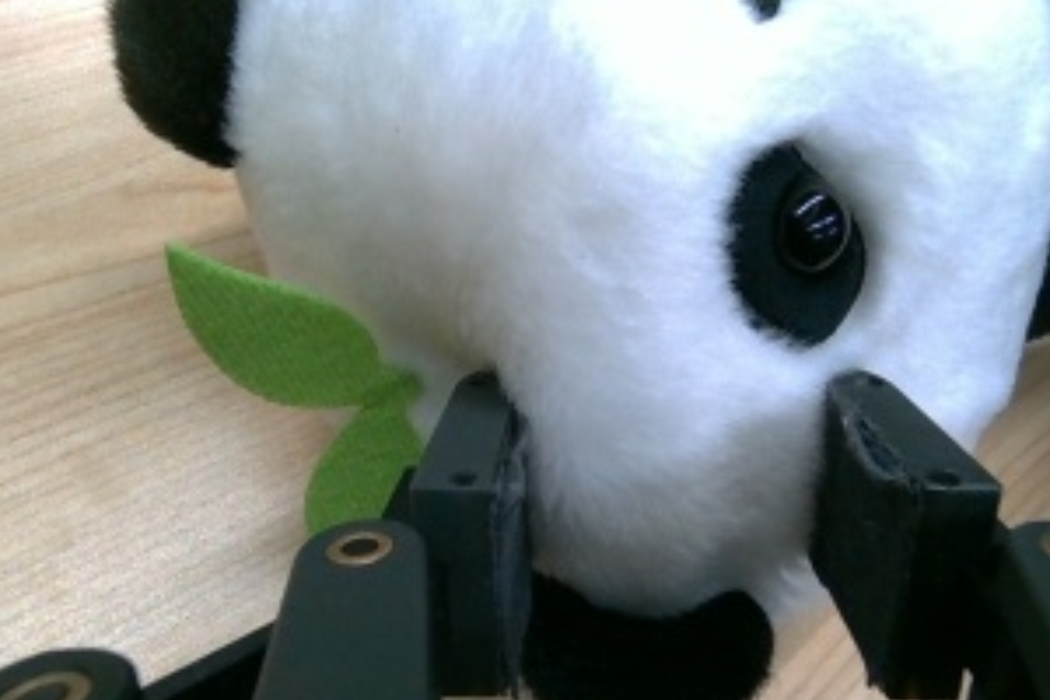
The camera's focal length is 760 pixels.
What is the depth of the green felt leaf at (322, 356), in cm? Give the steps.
True size ≈ 3.8 cm
Opposite edges: (179, 307), (414, 388)
Apparent size = √((414 - 179)² + (388 - 307)²) = 249 px
Depth = focal length · true size / apparent size = 760 · 3.8 / 249 = 11.6 cm
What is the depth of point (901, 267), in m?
0.09
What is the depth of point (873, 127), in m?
0.09
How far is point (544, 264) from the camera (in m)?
0.09
